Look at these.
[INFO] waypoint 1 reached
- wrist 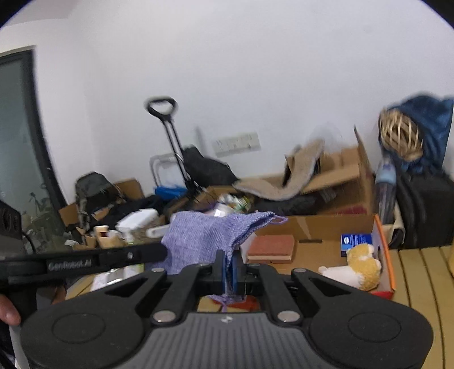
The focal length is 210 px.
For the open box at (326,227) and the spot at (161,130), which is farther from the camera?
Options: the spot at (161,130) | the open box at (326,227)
the spot at (161,130)
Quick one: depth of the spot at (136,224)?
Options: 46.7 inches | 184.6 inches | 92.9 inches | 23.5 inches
23.5 inches
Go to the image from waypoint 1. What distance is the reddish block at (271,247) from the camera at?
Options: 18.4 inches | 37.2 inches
18.4 inches
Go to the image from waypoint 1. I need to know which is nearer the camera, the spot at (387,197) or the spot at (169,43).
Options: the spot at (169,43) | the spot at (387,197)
the spot at (387,197)
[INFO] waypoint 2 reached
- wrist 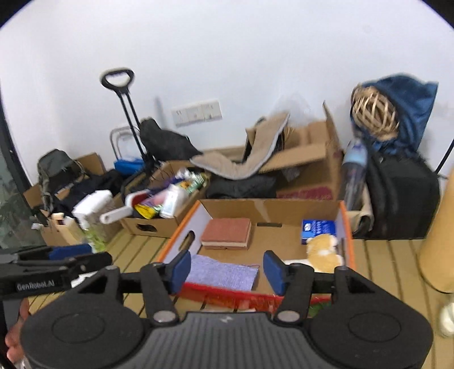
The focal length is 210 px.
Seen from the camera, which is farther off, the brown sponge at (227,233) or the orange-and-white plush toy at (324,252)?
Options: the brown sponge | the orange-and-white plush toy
the brown sponge
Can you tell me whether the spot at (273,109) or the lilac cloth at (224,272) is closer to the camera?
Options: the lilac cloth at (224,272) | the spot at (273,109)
the lilac cloth at (224,272)
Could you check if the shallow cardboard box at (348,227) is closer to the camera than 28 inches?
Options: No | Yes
Yes
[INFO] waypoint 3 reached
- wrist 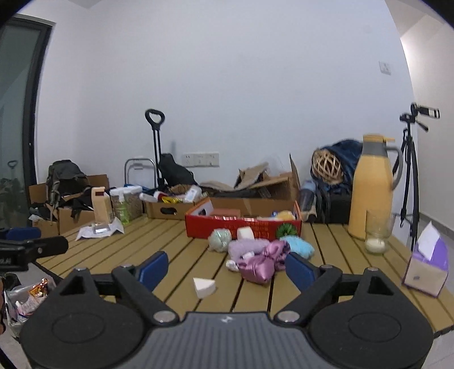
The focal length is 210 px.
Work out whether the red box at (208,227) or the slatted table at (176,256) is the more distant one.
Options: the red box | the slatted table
the red box
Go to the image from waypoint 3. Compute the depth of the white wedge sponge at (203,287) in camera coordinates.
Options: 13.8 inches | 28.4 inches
13.8 inches
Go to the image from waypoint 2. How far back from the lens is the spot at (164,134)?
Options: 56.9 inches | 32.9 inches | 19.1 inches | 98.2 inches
32.9 inches
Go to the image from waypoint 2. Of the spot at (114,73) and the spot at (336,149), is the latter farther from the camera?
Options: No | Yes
No
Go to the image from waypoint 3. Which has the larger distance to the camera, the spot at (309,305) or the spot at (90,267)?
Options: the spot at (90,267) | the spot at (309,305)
the spot at (90,267)
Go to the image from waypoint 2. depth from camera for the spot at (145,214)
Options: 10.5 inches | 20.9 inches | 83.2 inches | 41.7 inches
20.9 inches
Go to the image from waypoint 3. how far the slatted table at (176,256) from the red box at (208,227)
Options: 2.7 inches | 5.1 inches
5.1 inches
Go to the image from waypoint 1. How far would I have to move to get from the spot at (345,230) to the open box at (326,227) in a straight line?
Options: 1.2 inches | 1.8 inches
1.8 inches
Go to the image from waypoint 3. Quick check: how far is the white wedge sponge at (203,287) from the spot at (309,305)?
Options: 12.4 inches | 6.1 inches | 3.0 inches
12.4 inches
